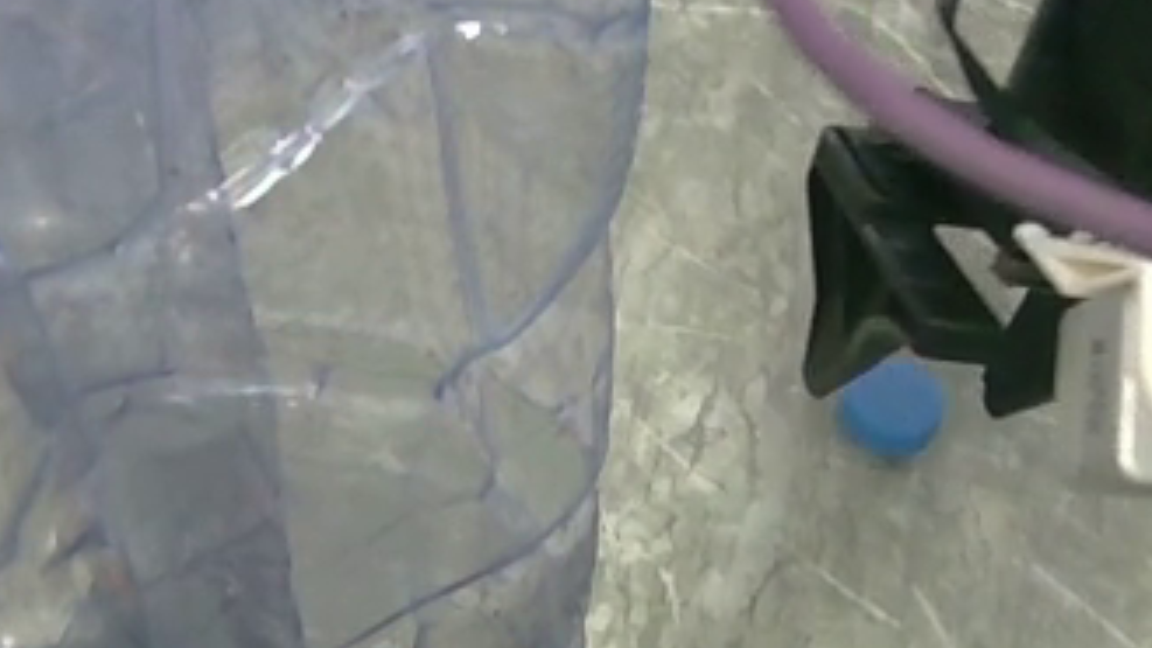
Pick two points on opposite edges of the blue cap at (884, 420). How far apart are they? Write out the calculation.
Actual span ≈ 3.6 cm
Endpoints: (855, 442), (937, 383)
Span in pixels = √((937 - 855)² + (442 - 383)²) = 101 px
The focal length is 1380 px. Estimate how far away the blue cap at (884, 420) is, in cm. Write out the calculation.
Depth = focal length · actual span / span in pixels = 1380 · 3.6 / 101 = 49.2 cm
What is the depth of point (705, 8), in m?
0.575
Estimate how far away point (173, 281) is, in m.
0.070
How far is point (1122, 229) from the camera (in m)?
0.278
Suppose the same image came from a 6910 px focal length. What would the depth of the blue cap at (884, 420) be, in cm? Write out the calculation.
Depth = focal length · actual span / span in pixels = 6910 · 3.6 / 101 = 246.3 cm
